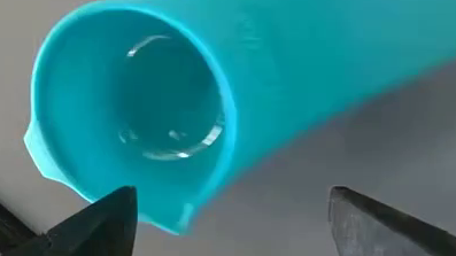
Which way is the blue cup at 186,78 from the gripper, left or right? Left
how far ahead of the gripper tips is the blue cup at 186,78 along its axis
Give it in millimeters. 23 mm
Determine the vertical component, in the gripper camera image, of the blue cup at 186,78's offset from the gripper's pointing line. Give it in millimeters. Up by 32 mm
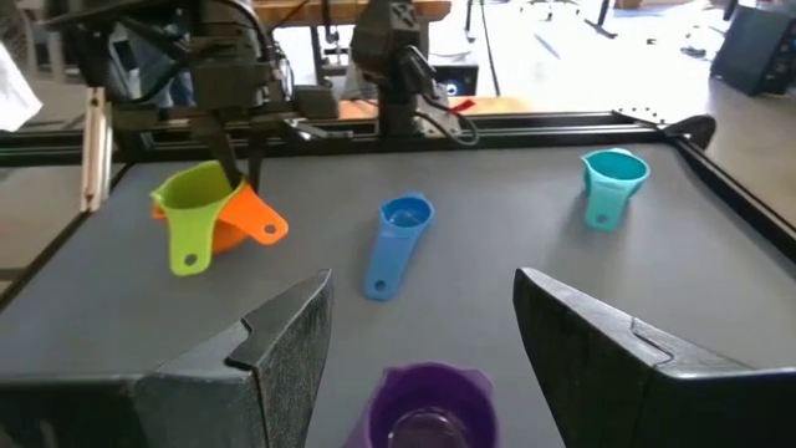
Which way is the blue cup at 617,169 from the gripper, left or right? Right
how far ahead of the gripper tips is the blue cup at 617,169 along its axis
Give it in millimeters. 360 mm
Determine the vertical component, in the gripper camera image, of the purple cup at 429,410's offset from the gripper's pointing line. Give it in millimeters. Down by 153 mm
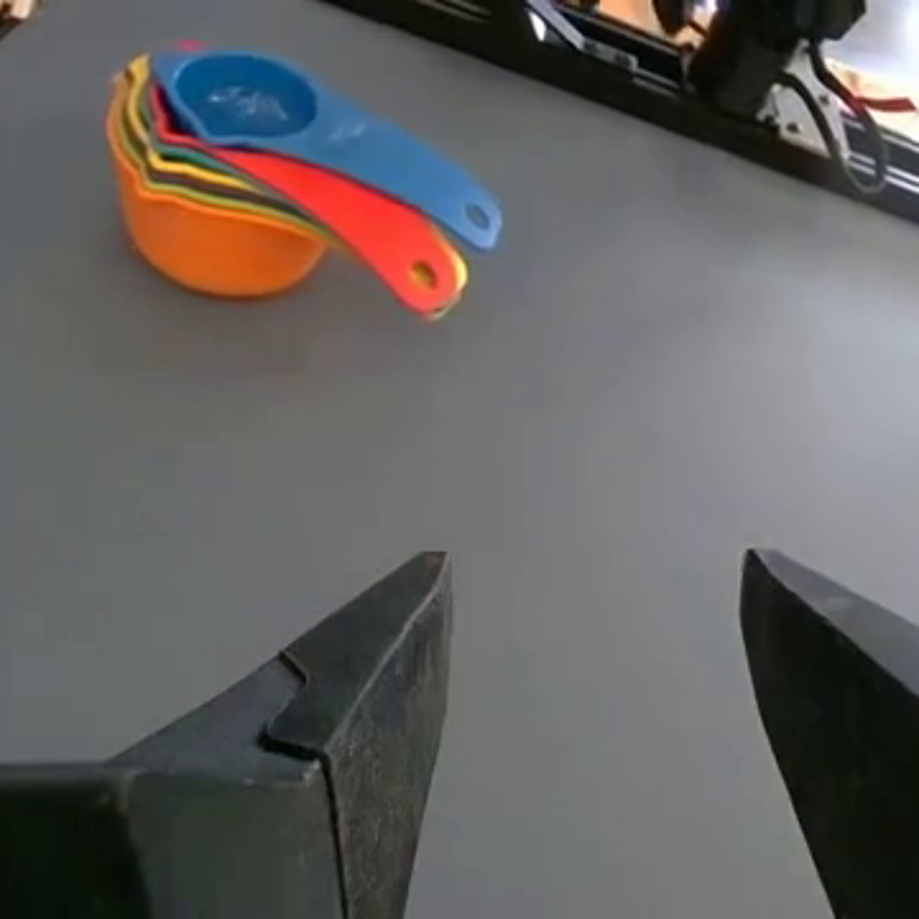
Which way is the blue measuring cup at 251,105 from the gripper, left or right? Left
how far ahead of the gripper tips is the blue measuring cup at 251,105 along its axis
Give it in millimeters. 233 mm
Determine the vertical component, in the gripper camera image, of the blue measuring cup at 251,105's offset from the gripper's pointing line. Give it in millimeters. Up by 68 mm
